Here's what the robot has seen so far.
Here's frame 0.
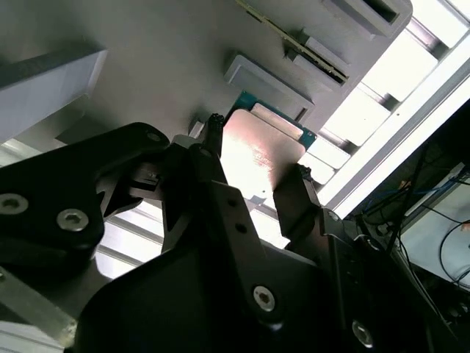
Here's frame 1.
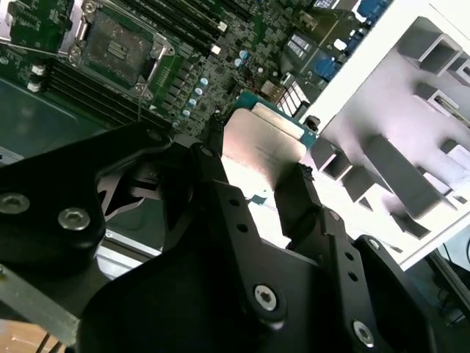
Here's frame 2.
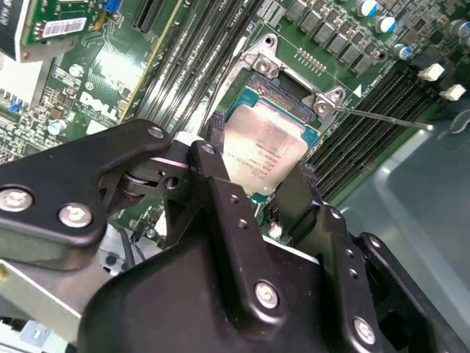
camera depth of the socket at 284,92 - 7.3 inches
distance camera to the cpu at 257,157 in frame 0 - 5.7 inches
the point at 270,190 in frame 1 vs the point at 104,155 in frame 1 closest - The point at 104,155 in frame 1
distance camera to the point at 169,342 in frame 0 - 2.1 inches
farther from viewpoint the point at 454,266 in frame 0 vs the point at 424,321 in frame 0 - The point at 454,266 in frame 0
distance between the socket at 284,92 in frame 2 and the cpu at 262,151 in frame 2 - 2.4 inches
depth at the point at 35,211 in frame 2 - 2.3 inches
